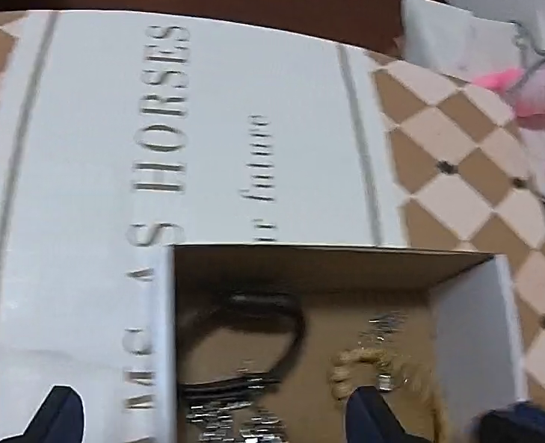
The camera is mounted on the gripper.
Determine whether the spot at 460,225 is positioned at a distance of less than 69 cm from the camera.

Yes.

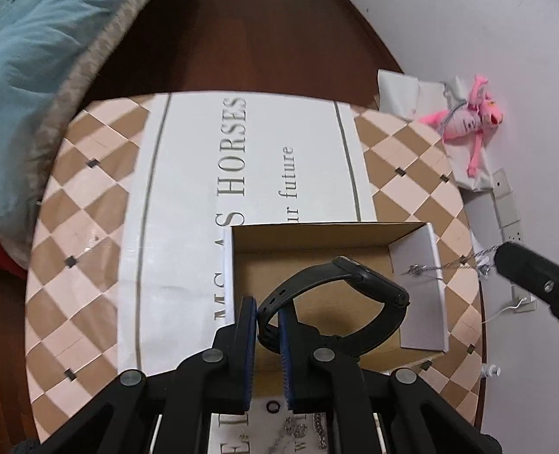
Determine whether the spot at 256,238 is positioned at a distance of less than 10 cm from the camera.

No.

